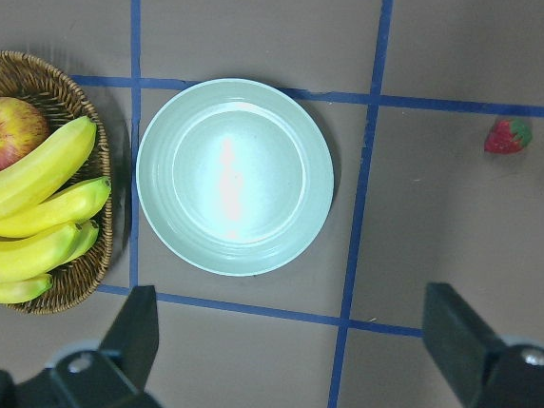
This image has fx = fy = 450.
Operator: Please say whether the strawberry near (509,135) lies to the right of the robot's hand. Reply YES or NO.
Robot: YES
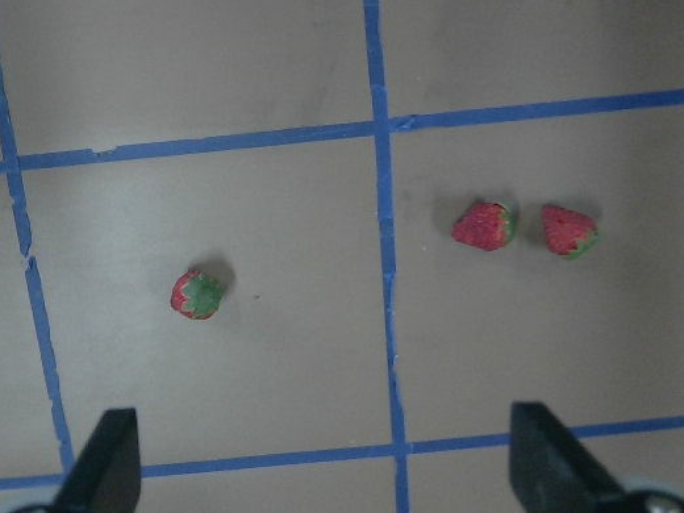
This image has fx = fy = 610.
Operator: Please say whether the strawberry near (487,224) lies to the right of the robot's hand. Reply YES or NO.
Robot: YES
